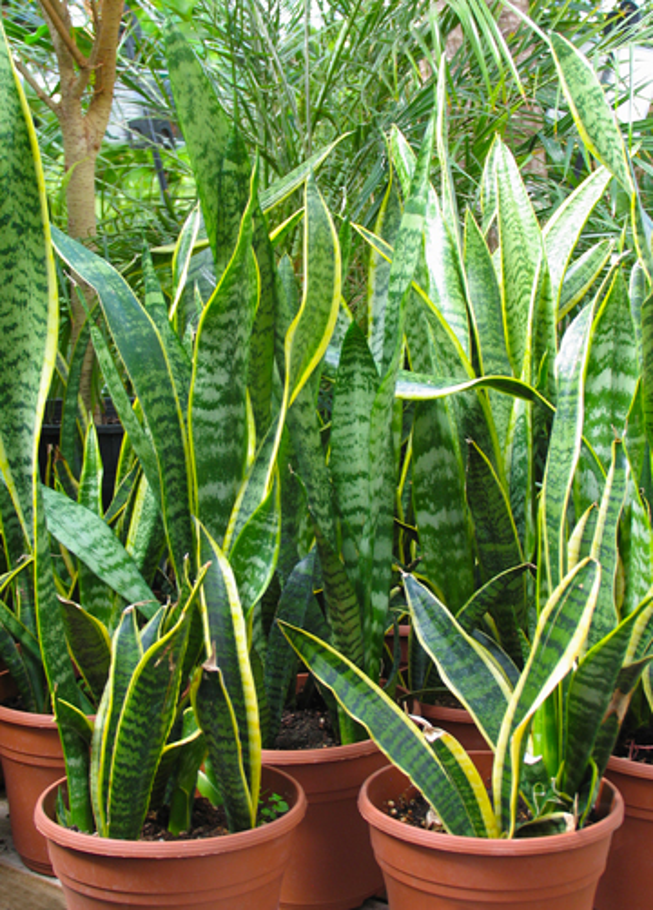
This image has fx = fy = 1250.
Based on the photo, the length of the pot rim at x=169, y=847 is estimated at 8.0 inches.
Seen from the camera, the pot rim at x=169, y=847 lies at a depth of 38.0 inches.
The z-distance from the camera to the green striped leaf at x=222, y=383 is 41.9 inches.
